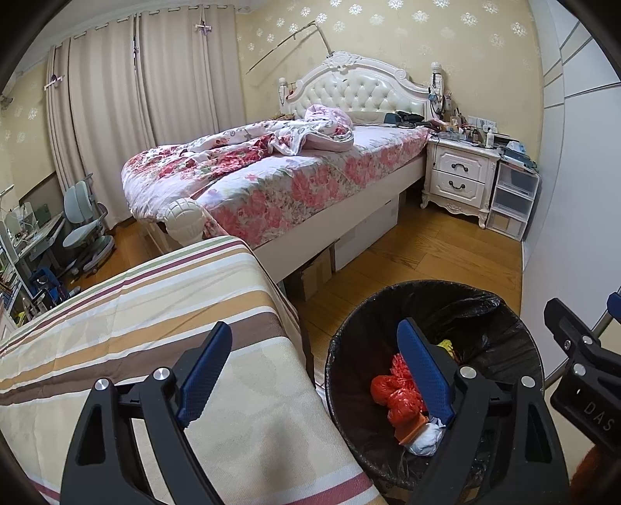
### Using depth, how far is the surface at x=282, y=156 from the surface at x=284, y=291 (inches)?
approximately 19.9 in

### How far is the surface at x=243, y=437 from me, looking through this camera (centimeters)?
approximately 11.6 cm

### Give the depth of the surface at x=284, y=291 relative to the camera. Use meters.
approximately 0.916 m

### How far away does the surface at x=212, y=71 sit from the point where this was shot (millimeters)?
approximately 2021 mm

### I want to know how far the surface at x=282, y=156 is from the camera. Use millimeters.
approximately 767 mm

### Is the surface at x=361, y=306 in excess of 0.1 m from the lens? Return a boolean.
true

